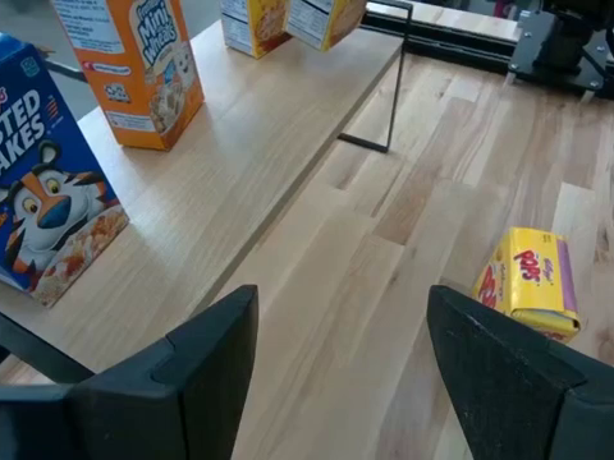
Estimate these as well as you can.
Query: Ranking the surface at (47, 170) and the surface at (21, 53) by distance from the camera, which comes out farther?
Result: surface at (47, 170)
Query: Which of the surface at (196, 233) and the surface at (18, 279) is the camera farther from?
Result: surface at (196, 233)
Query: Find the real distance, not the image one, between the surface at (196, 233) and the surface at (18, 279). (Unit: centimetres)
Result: 10
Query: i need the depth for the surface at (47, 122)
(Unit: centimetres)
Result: 20
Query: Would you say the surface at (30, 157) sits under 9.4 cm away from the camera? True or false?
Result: false
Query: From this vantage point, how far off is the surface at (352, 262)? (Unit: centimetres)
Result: 43
